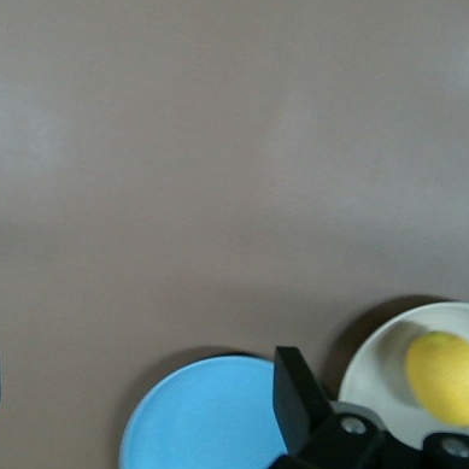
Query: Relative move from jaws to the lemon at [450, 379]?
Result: Right 24.0cm, down 10.8cm, forward 20.3cm
